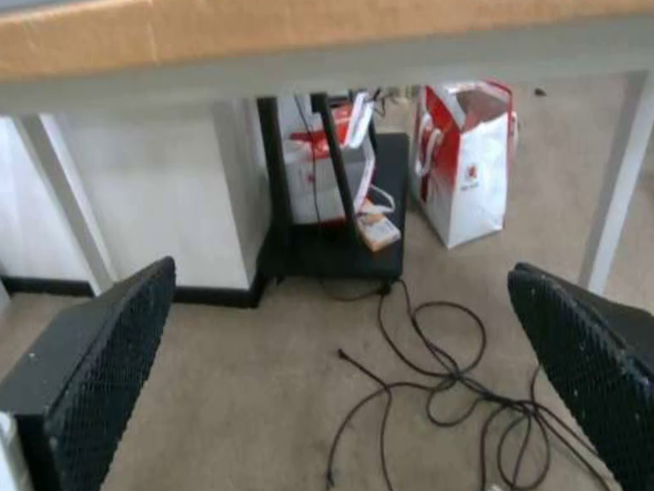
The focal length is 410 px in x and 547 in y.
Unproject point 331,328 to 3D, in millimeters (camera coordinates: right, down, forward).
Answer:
(12, 165, 1076)

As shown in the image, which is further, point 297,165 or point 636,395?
point 297,165

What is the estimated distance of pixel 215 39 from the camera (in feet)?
0.536

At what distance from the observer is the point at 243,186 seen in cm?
109.3

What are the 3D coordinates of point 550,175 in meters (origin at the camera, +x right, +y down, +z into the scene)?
(0.786, -0.184, 1.466)

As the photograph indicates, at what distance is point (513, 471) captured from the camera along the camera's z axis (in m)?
0.786

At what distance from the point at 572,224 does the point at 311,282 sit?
80.9 centimetres

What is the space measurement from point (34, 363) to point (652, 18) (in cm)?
18.5

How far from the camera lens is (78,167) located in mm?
1060

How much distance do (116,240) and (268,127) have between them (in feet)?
1.713

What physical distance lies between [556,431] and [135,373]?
0.925 m

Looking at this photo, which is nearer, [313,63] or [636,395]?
[636,395]

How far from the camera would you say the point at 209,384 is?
995mm

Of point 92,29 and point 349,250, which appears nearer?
point 92,29

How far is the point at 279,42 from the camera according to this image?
0.158 metres

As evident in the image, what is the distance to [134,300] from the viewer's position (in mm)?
94

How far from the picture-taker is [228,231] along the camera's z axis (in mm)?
1064

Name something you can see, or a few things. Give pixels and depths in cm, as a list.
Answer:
- smaller paper bag (469,159): 112.6 cm
